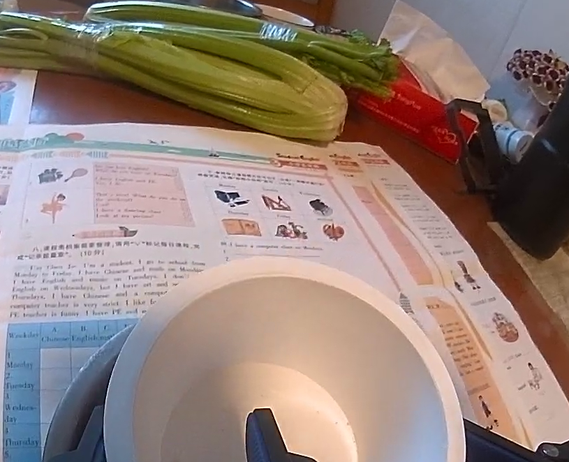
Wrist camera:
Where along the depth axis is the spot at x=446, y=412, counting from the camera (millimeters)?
Approximately 123 mm.
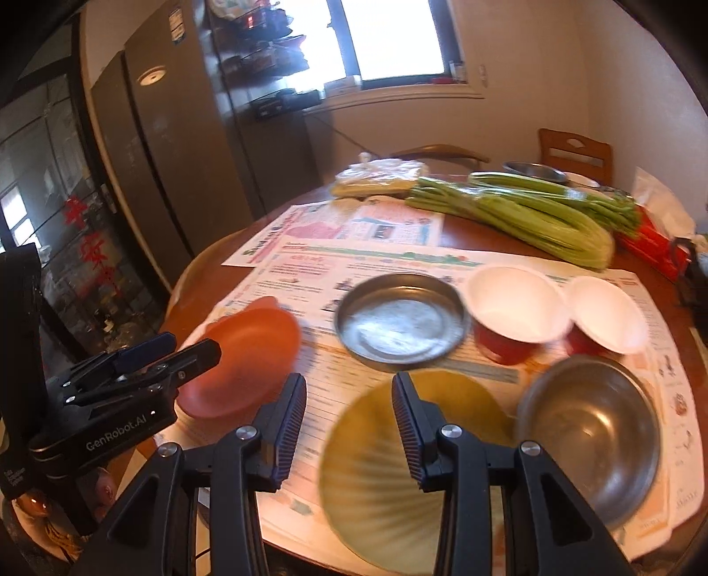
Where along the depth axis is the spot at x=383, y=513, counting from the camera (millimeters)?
Approximately 150 mm.
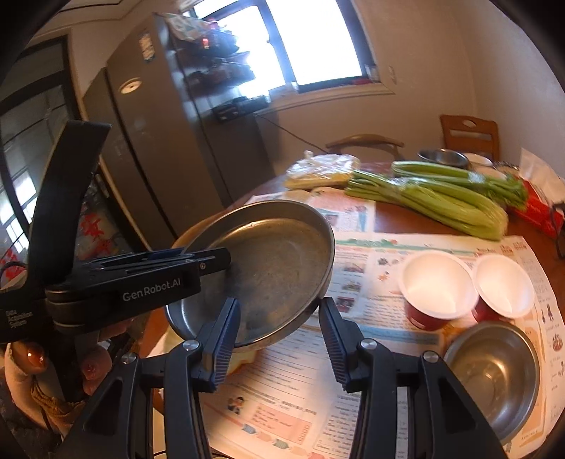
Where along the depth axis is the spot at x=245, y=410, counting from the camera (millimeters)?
Approximately 194 mm.
